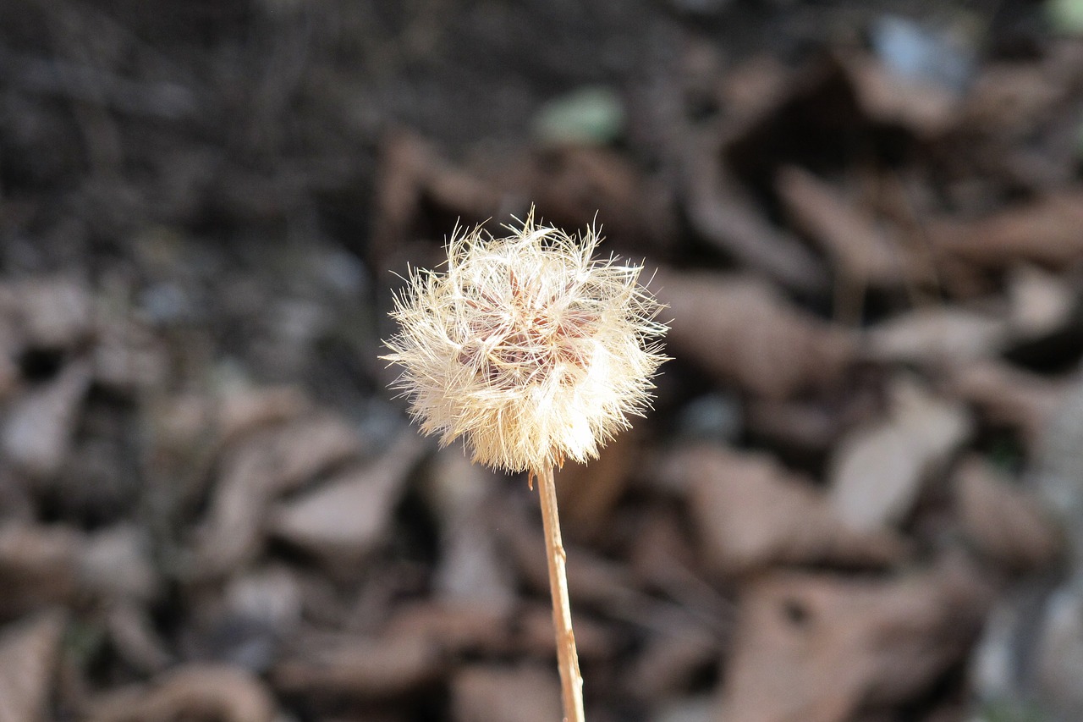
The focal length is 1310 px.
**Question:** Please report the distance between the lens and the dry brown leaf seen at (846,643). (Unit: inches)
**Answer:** 10.3 in

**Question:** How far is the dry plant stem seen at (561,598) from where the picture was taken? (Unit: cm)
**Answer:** 13.0 cm

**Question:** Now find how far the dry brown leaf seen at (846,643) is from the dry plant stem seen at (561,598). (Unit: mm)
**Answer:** 148 mm

